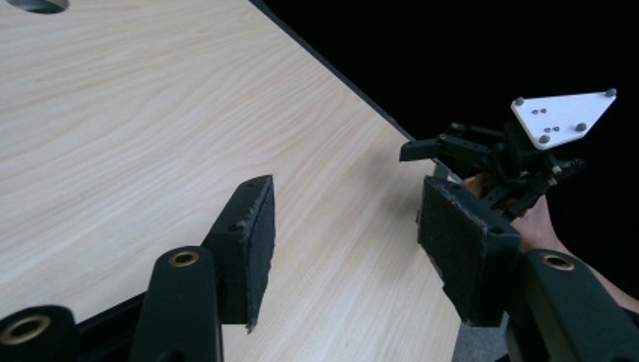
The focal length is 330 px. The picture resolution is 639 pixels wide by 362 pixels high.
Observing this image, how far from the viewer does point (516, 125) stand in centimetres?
30.4

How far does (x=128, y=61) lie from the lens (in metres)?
0.321

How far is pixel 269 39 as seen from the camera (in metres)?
0.450

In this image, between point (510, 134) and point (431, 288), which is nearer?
point (510, 134)

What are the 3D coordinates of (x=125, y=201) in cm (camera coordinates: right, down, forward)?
(-14.6, 1.5, 24.4)

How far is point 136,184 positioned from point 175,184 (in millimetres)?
29

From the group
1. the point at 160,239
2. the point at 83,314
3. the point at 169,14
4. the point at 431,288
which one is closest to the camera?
the point at 83,314

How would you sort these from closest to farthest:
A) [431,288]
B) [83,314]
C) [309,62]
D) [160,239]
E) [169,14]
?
[83,314]
[160,239]
[431,288]
[169,14]
[309,62]

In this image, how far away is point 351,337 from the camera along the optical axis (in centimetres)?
26.6

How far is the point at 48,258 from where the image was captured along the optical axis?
20.3 centimetres

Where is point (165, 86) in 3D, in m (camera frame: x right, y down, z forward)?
(-0.154, -0.094, 0.323)

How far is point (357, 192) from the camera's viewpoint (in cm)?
36.3

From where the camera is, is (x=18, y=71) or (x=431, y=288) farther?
(x=431, y=288)

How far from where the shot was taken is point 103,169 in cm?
25.0

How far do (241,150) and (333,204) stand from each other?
0.352 ft

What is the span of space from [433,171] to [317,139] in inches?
7.07

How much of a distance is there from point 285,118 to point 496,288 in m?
0.330

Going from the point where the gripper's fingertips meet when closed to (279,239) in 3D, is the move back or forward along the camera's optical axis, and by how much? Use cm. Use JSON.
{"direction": "forward", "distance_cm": 17.3}

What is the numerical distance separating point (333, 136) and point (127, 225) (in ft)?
0.791

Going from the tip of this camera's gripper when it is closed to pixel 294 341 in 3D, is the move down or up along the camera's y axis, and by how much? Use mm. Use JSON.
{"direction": "down", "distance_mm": 112}

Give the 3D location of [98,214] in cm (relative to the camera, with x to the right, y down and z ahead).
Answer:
(-15.7, 2.4, 23.0)

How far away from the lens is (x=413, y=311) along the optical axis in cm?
30.9

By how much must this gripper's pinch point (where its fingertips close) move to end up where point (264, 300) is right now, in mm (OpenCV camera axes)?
(-52, 84, 137)

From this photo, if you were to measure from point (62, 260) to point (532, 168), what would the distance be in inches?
14.47

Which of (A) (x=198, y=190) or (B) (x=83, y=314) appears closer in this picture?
(B) (x=83, y=314)

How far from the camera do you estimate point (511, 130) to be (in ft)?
1.000

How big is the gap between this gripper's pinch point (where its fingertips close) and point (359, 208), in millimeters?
240
